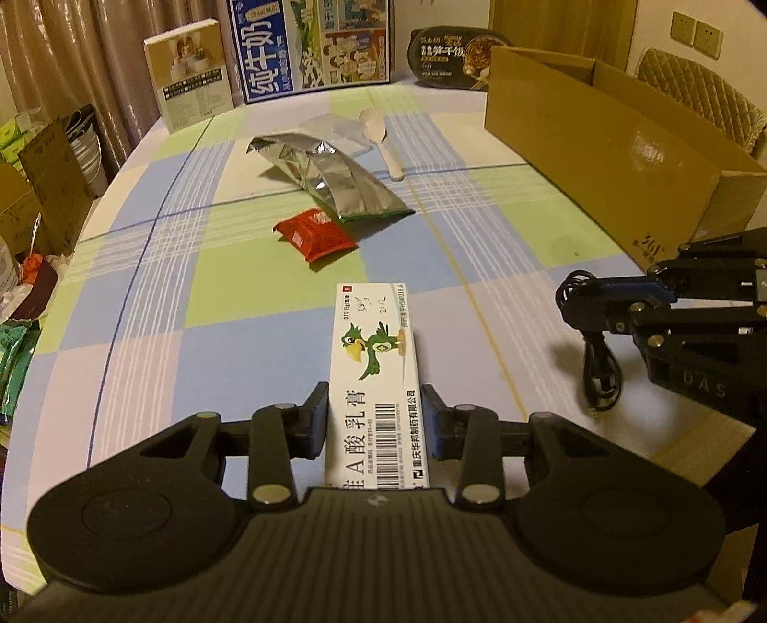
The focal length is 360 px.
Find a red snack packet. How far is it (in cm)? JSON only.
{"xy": [314, 235], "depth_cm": 27.9}
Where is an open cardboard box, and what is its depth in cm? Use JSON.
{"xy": [618, 153], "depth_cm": 25.0}
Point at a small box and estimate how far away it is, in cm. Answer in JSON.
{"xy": [191, 72], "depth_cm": 45.1}
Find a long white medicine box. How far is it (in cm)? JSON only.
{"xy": [374, 363], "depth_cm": 15.0}
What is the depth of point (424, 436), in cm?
12.7
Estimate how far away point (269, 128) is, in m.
0.476
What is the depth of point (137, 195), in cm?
37.9
